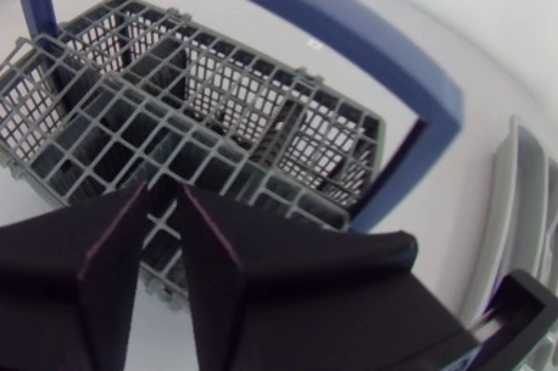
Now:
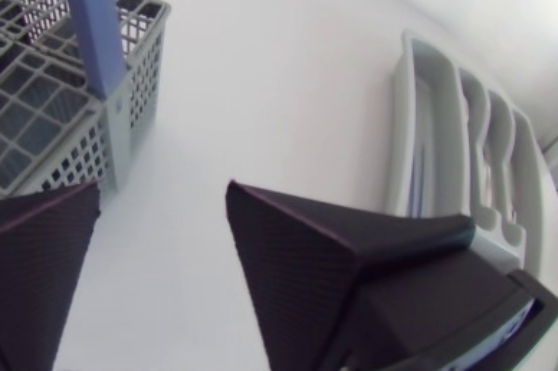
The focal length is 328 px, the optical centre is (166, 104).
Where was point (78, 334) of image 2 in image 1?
out of view
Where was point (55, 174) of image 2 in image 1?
hidden
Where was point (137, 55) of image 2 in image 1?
[352, 164]
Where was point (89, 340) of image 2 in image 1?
out of view
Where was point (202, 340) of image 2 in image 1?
out of view
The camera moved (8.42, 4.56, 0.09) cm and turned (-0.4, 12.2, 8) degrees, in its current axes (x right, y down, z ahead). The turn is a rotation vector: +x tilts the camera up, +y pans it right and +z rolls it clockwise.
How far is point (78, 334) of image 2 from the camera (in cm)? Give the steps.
In image 1: out of view, so can't triangulate
Depth ~ 17.4 cm
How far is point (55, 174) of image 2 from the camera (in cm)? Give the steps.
In image 1: hidden, so can't triangulate
Depth ~ 14.0 cm
